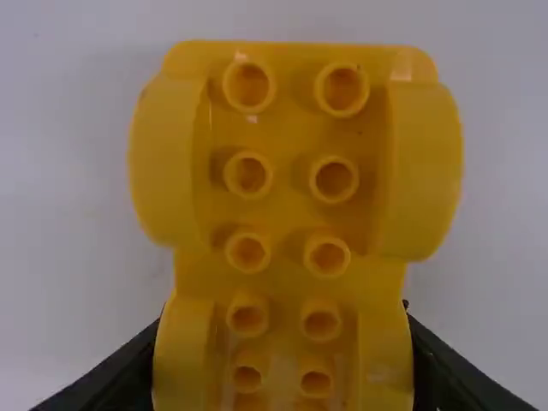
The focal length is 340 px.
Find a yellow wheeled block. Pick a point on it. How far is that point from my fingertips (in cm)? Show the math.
Where the fingertips would meet: pixel (283, 330), depth ≈ 9.5 cm
Yellow wheeled block: pixel (295, 154), depth ≈ 6.6 cm
Forward = object depth − fingertip depth = 6.6 − 9.5 = -2.9 cm
Right of the fingertips ≈ 0.2 cm
Down from the fingertips ≈ -4.5 cm
Straight-line distance = √(forward² + right² + down²) = √((-2.9)² + 0.2² + (-4.5)²) = 5.4 cm
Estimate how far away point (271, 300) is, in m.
0.07
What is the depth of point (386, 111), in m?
0.06
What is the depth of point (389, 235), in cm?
6.2
